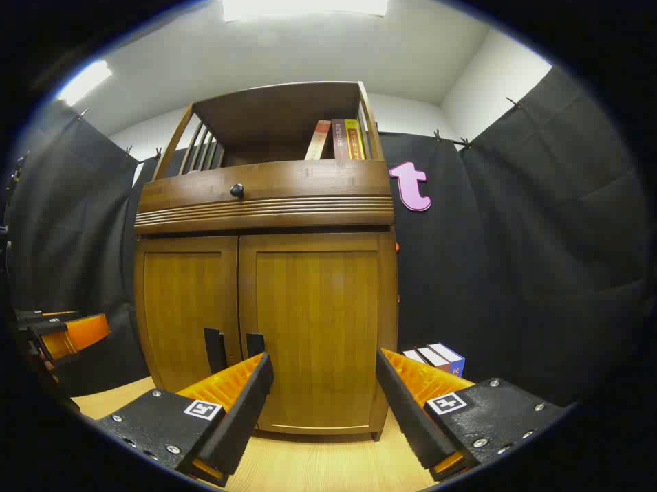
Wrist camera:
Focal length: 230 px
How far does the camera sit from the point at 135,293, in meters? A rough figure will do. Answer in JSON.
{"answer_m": 0.36}

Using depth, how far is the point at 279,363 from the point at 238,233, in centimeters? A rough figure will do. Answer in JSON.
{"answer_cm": 30}

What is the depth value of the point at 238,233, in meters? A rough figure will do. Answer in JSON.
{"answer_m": 0.42}

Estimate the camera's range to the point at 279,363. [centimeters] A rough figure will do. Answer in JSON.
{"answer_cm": 36}

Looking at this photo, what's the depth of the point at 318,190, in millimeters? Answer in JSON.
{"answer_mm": 417}

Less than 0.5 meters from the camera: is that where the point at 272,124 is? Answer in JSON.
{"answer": false}

